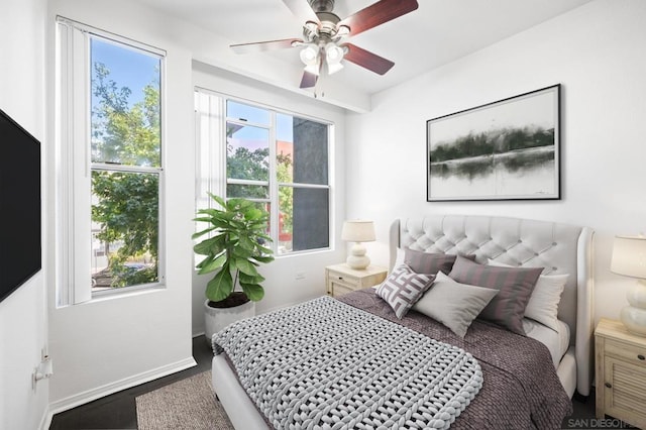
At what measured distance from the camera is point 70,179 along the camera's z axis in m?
1.93

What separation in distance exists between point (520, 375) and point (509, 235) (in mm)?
1320

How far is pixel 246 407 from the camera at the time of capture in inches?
57.0

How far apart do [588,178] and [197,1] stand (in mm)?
3228

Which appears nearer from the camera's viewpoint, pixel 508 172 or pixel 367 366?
pixel 367 366

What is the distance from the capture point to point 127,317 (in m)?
2.13

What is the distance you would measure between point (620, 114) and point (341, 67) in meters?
1.99

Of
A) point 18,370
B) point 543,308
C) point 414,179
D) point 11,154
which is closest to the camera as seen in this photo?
point 11,154

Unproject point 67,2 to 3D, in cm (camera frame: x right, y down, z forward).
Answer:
(-172, -143, 189)

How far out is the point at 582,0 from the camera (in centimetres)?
206

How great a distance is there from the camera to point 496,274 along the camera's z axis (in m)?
2.06

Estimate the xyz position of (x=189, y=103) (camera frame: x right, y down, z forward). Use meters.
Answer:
(-1.15, -0.96, 2.41)

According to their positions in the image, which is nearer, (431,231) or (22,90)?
(22,90)

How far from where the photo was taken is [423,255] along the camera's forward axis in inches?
104

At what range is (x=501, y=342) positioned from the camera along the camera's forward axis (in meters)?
1.67

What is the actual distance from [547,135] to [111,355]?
3787mm

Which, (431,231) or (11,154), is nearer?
(11,154)

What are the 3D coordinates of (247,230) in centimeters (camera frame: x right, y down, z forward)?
(-73, 15, 272)

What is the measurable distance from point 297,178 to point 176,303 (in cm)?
205

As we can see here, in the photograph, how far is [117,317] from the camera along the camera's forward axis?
6.86ft

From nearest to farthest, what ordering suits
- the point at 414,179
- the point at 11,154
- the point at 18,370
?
the point at 11,154
the point at 18,370
the point at 414,179

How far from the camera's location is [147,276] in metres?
2.33

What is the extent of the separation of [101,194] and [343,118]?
10.1ft
